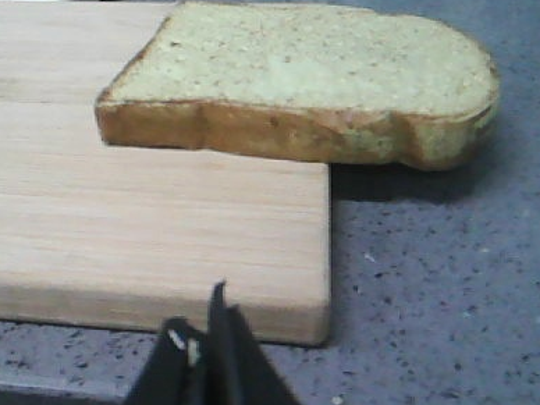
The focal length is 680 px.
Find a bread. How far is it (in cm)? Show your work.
Pixel: (309, 84)
Edges: (125, 66), (498, 98)
Size in pixels = sqrt((498 - 125)^2 + (98 - 66)^2) = 374 px
Actual size: about 13.9 cm
Distance from the camera = focal length * actual size / size in pixels = 680 * 13.9 / 374 = 25.3 cm
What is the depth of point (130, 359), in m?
0.19
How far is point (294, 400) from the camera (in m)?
0.09
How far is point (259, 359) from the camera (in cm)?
9.5
